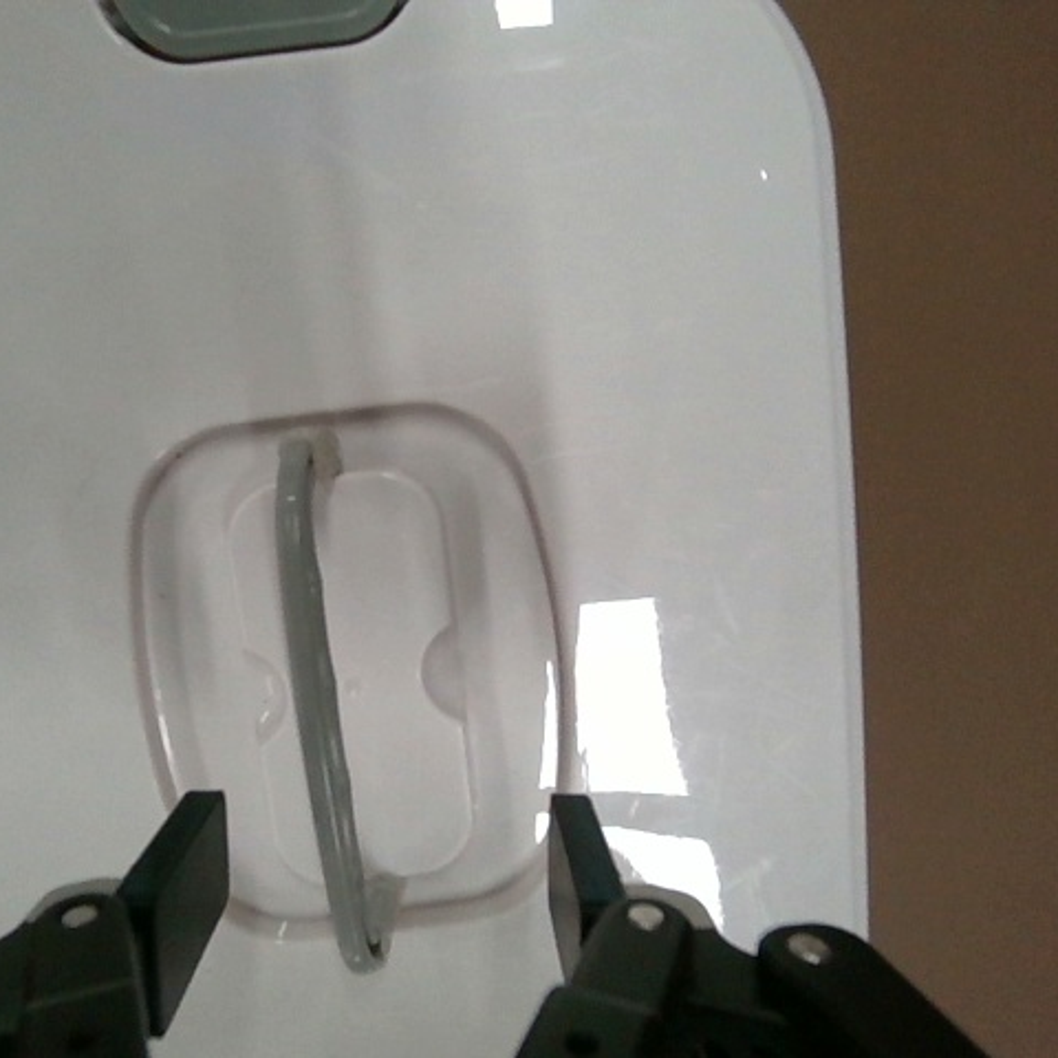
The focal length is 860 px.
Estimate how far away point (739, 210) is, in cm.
17.8
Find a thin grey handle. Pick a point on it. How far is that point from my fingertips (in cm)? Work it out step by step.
Where the fingertips would meet: at (385, 861), depth: about 16.4 cm
Thin grey handle: at (360, 902), depth: about 17.6 cm
Ahead = object depth - fingertip depth = 17.6 - 16.4 = 1.2 cm
Right of the fingertips: about -0.6 cm
Down from the fingertips: about 1.3 cm
Distance = sqrt(ahead^2 + right^2 + down^2) = sqrt(1.2^2 + (-0.6)^2 + 1.3^2) = 1.9 cm
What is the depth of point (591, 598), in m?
0.190
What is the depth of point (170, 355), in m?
0.180
